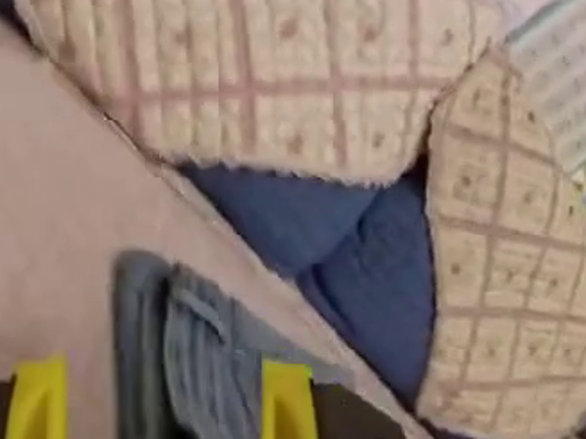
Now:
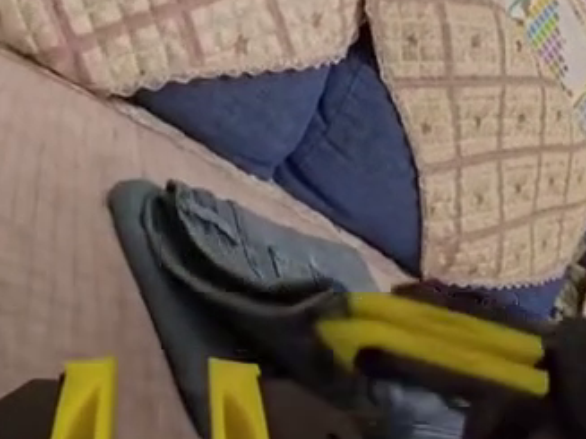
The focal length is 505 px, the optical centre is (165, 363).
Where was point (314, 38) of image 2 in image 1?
[370, 156]
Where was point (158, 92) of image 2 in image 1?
[204, 169]
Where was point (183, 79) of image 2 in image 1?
[231, 163]
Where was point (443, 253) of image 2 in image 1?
[441, 395]
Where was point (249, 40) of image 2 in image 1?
[306, 142]
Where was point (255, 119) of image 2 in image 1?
[291, 219]
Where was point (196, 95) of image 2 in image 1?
[239, 182]
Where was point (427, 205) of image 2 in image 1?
[438, 345]
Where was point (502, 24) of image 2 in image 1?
[560, 186]
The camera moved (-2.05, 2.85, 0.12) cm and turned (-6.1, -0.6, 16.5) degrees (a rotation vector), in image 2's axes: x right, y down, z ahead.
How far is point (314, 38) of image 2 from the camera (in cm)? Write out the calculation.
In image 1: (370, 156)
Lens distortion: too large to triangulate
Depth ≈ 74.9 cm
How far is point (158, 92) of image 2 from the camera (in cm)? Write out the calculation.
In image 1: (204, 169)
Lens distortion: too large to triangulate
Depth ≈ 73.3 cm
